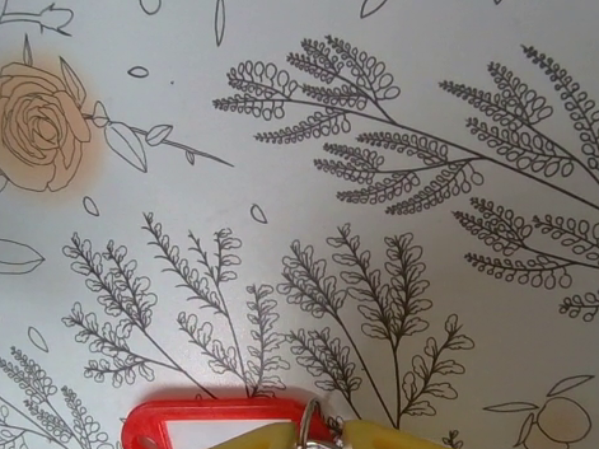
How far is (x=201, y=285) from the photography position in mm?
103

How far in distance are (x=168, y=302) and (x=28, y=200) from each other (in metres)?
0.039

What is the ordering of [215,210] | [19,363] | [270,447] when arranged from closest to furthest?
[270,447] < [215,210] < [19,363]

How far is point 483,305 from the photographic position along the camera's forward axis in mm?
89

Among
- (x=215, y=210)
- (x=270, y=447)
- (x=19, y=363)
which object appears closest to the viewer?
(x=270, y=447)

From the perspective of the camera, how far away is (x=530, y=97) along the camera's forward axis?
0.267 ft

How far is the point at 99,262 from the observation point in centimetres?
10.9

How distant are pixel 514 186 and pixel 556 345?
0.030 meters

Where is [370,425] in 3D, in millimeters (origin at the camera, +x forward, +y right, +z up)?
(84, 12, -35)

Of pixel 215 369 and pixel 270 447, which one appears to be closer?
pixel 270 447

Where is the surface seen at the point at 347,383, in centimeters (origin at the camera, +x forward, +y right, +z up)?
(9.8, 1.0, -3.2)

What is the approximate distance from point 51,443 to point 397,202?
0.341 feet

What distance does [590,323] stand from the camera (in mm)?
84

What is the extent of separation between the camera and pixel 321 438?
0.101m

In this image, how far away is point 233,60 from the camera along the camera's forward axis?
0.094 m

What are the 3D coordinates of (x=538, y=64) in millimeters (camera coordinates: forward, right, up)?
(80, 39, 26)

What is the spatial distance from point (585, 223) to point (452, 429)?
4.6 cm

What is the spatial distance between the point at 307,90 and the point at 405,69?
0.018m

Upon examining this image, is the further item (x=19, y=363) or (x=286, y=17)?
(x=19, y=363)

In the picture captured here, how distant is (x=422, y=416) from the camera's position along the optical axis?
95mm

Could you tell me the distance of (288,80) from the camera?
92 millimetres

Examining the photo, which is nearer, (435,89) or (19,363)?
(435,89)

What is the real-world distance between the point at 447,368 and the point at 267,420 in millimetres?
39
